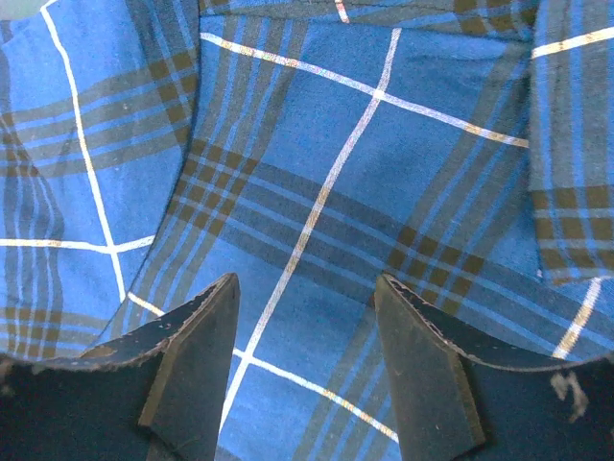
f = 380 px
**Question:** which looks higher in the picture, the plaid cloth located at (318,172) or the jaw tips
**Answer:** the plaid cloth located at (318,172)

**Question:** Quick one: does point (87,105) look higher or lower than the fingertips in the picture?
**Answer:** higher

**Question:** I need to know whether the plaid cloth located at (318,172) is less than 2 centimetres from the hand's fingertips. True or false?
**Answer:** false

